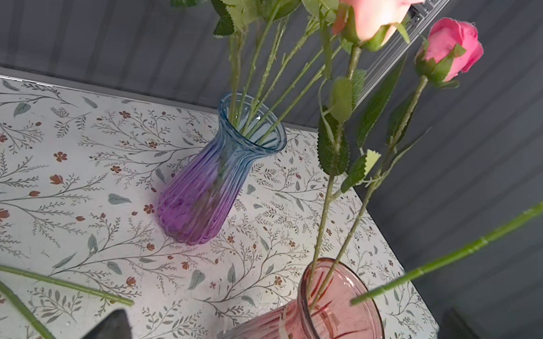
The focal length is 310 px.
[request] Looking at this photo, is pixel (168,95) farther from the camera than pixel (59,14)?
[reply] yes
[request] Pick the nearer of pixel (396,186) and pixel (472,29).
[reply] pixel (472,29)
[request] Pixel (138,63) is how far from the camera?
[reply] around 620 mm
[request] Estimate the camera's range to pixel (506,167).
[reply] around 691 mm
